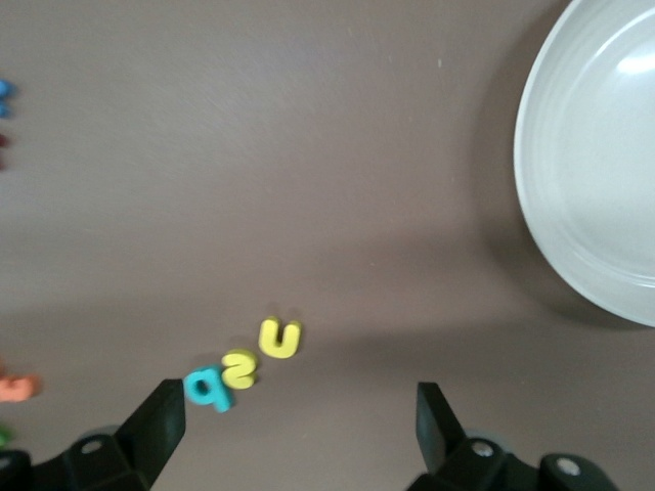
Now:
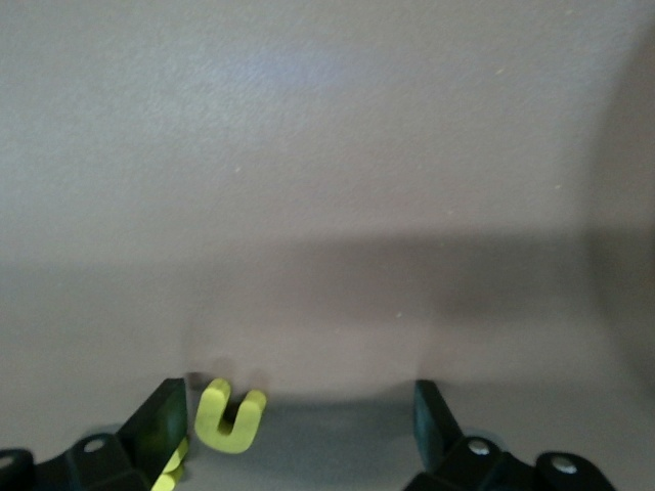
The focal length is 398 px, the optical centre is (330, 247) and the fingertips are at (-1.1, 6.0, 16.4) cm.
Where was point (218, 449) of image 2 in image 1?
[275, 356]
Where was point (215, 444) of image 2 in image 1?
[273, 353]
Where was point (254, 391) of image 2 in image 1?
[293, 320]
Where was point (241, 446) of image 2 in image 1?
[289, 352]
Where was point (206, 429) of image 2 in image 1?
[267, 344]
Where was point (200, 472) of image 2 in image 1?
[265, 375]
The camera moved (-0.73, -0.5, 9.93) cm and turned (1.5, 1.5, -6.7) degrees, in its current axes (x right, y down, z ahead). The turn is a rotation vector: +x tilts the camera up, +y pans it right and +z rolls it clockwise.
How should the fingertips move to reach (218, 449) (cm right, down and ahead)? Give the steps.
Match in image 1: (275, 356)
Lens distortion: small
With the camera's turn undone = (275, 356) rotated by (-1.5, -1.5, 6.7) degrees = (251, 360)
Parallax in y = 360 - 449 = -89 px
Pixels from centre = 360 - 247 = 113 px
Depth = (focal length × move down - pixels from centre × move ahead) / parallax = (398 × (-0.5) - 113 × 9.93) / (-89) = (-199 - 1122.09) / (-89) = -1321.09 / (-89) = 14.8 cm
Right of the camera = (x - centre x) × depth / focal length = (218 - 330) × 14.8 / 398 = -4.2 cm
Down from the camera = (y - centre y) × depth / focal length = (449 - 247) × 14.8 / 398 = 7.5 cm
Offset = (right, down, depth) - fingertips = (-4.2, 7.5, 14.8) - (-1.1, 6.0, 16.4) = (-3.1, 1.5, -1.6) cm
Would closing now pinch that exact spot? maybe
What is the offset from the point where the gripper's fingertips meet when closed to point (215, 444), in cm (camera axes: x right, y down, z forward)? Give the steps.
Match in image 1: (273, 353)
Lens distortion: small
With the camera's turn undone = (273, 353) rotated by (-1.5, -1.5, 6.7) degrees = (249, 357)
Parallax in y = 357 - 444 = -87 px
Pixels from centre = 357 - 247 = 110 px
Depth = (focal length × move down - pixels from centre × move ahead) / parallax = (398 × (-0.5) - 110 × 9.93) / (-87) = (-199 - 1092.3) / (-87) = -1291.3 / (-87) = 14.8 cm
Right of the camera = (x - centre x) × depth / focal length = (215 - 330) × 14.8 / 398 = -4.3 cm
Down from the camera = (y - centre y) × depth / focal length = (444 - 247) × 14.8 / 398 = 7.3 cm
Offset = (right, down, depth) - fingertips = (-4.3, 7.3, 14.8) - (-1.1, 6.0, 16.4) = (-3.2, 1.3, -1.6) cm
Would closing now pinch that exact spot? maybe
